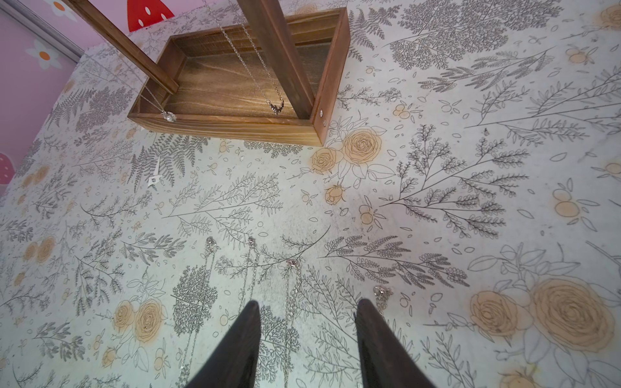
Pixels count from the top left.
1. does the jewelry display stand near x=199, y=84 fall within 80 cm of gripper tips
Yep.
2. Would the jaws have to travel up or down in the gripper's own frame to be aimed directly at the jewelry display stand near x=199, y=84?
Up.
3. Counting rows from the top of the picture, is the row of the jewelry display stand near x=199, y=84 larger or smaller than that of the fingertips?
Smaller.
